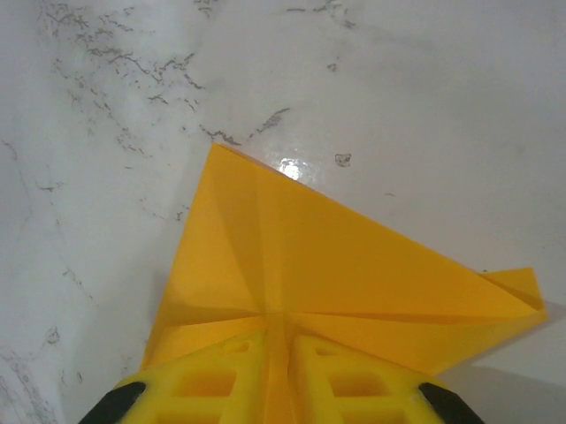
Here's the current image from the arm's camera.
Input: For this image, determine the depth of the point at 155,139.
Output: 118 millimeters
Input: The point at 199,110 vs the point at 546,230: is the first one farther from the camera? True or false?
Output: True
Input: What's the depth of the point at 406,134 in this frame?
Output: 75 millimeters
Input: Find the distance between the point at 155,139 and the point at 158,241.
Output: 35 millimeters
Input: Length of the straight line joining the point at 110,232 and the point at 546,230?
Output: 136 millimeters
